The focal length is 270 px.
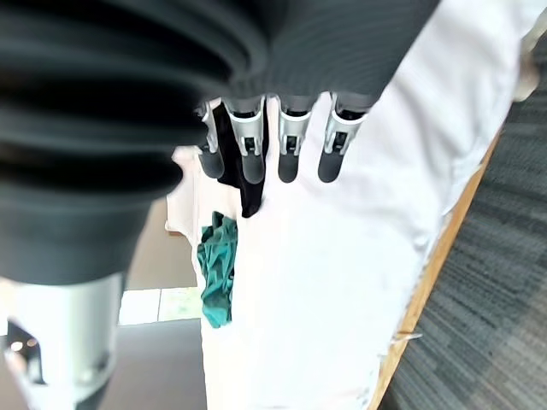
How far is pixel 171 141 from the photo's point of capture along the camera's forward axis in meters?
0.063

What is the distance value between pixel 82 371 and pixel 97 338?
0.049 ft

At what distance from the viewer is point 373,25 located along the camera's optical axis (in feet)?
0.204

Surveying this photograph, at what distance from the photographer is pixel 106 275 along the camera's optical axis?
0.264 feet

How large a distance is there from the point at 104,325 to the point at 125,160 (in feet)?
0.217

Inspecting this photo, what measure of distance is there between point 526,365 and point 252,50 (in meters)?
0.956

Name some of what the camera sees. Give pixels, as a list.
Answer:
- teal garment [217,269]

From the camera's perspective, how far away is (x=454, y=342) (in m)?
0.823

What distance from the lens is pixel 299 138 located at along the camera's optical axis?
0.483 ft

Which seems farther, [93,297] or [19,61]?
[93,297]

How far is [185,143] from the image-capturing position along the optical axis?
0.066m

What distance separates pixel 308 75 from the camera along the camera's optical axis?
2.94 inches

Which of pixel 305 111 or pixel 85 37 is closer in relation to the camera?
pixel 85 37

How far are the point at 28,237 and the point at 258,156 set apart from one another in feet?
0.460

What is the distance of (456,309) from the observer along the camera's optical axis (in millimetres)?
816

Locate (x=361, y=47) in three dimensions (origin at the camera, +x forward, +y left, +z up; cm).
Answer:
(6.8, -2.5, 4.3)

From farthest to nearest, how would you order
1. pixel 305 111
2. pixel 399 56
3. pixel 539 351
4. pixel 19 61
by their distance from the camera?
1. pixel 539 351
2. pixel 305 111
3. pixel 399 56
4. pixel 19 61

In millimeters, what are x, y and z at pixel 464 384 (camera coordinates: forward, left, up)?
(792, -602, -493)
